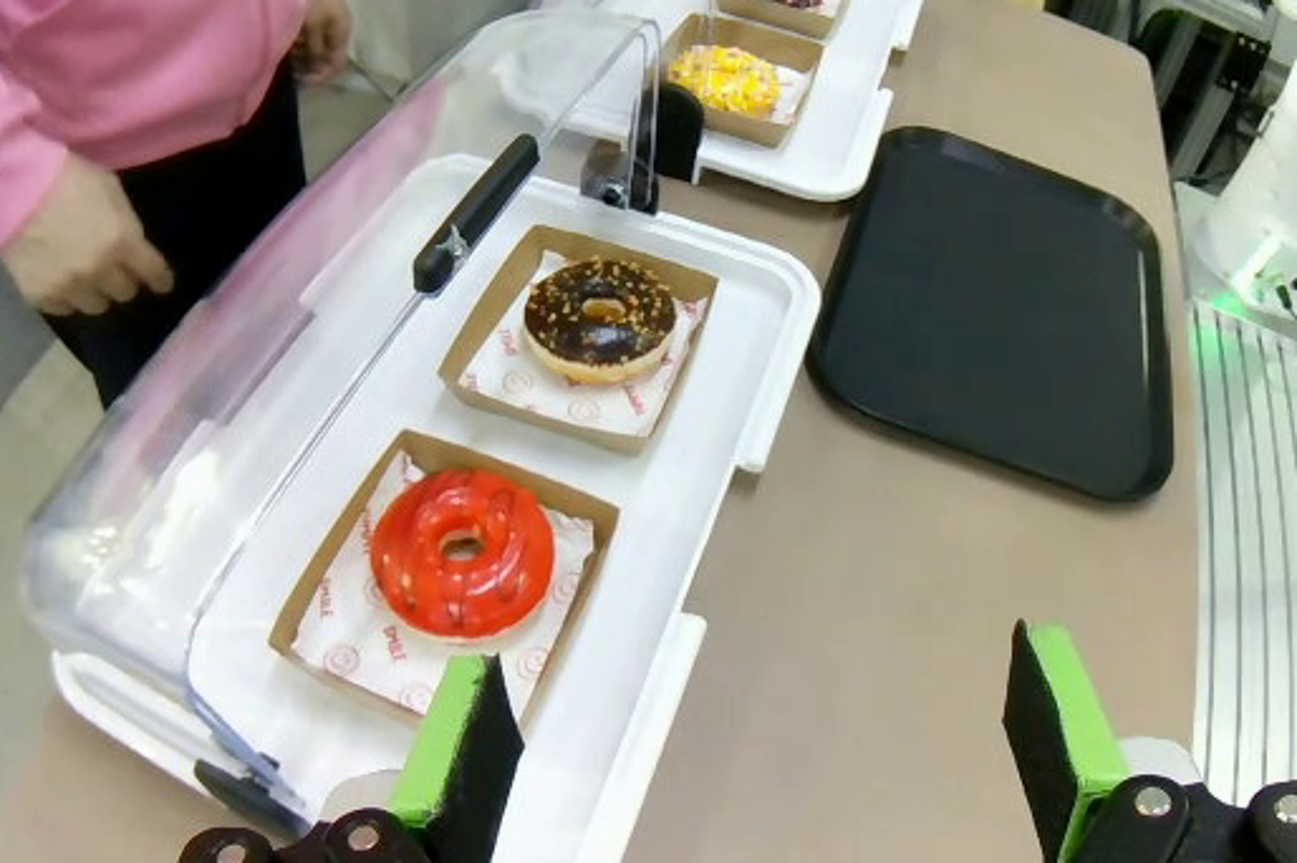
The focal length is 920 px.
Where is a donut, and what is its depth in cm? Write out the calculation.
Position in the image: (463, 548)
Edge pixels: (372, 555), (551, 555)
Apparent size = 551 − 372 = 179 px
Actual size ≈ 8.9 cm
Depth = focal length × actual size ÷ apparent size = 920 × 8.9 ÷ 179 = 45.7 cm
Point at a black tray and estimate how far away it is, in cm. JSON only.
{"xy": [995, 309], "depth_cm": 65.3}
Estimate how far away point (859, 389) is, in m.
0.587
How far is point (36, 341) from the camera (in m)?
1.574
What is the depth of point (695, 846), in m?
0.394
